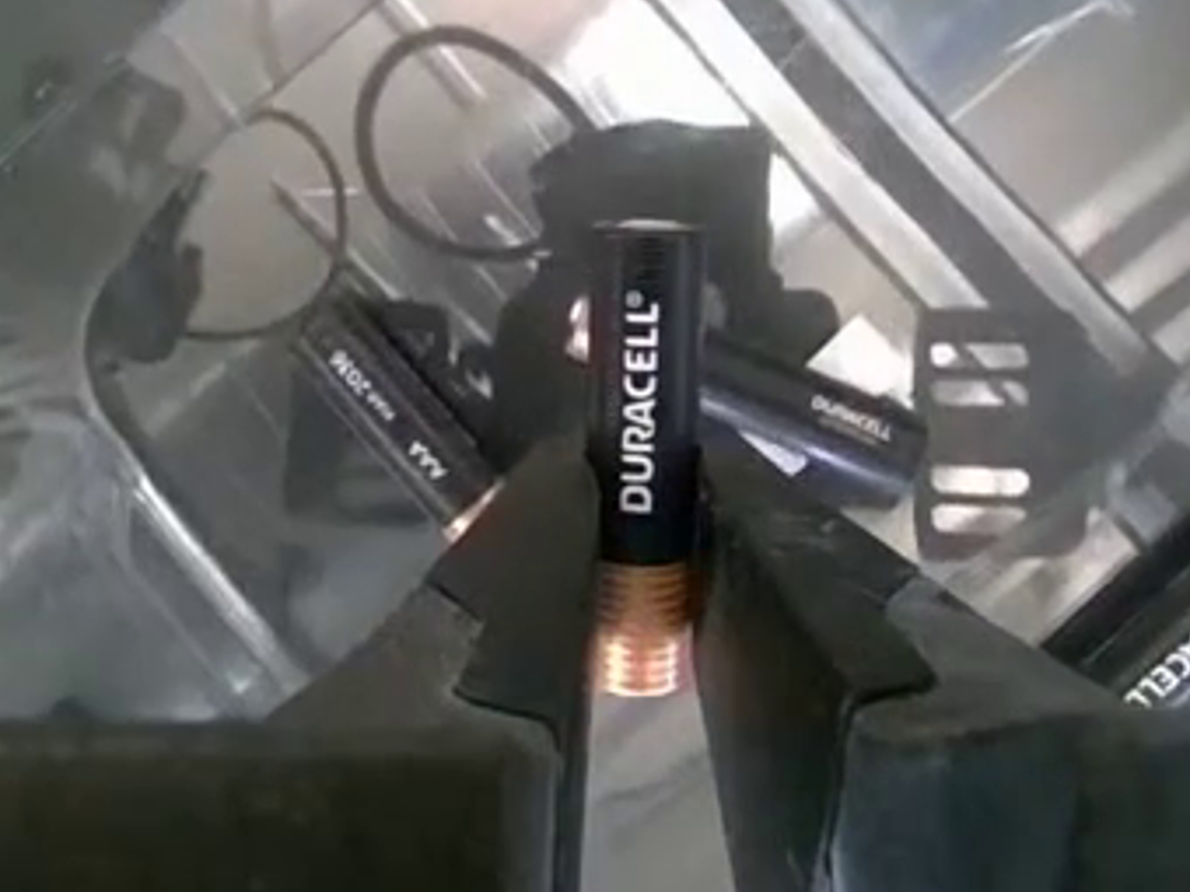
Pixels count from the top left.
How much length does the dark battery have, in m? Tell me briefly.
0.043 m or so.

